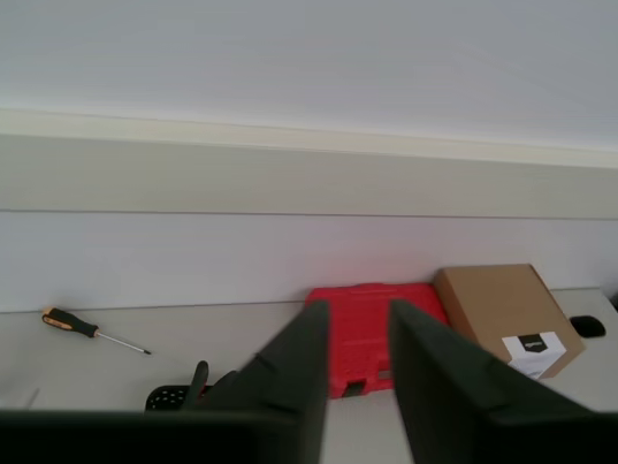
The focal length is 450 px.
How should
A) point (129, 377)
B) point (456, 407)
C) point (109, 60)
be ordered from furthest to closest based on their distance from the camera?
point (129, 377) → point (109, 60) → point (456, 407)

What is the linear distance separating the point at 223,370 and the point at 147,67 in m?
0.504

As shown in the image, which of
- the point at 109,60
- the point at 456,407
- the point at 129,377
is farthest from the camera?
the point at 129,377

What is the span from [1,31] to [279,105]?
292 mm

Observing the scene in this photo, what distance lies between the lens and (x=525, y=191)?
698 millimetres

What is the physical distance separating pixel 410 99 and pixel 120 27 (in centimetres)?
34.7

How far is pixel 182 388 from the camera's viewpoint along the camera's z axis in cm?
70.9

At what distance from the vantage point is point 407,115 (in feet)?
1.969

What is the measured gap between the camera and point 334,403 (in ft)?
2.407

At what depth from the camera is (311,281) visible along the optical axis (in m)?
0.812

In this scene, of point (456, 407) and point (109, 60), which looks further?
point (109, 60)

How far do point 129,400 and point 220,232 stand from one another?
30.4 cm

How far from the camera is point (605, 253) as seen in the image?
0.890 m

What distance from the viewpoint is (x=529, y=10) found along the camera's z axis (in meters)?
0.517

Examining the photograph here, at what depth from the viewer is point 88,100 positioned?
0.509 metres

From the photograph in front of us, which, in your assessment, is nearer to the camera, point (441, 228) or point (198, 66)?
point (198, 66)

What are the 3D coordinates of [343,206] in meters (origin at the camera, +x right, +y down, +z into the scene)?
(0.049, -0.036, 0.654)

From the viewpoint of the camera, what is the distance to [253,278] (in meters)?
0.780

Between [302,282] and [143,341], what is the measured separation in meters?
0.294

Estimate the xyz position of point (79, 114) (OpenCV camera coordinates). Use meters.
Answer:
(-0.265, -0.136, 0.520)

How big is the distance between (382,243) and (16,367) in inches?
24.23

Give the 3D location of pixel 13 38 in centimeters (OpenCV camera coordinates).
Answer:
(-29.5, -19.2, 44.6)

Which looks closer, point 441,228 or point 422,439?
point 422,439
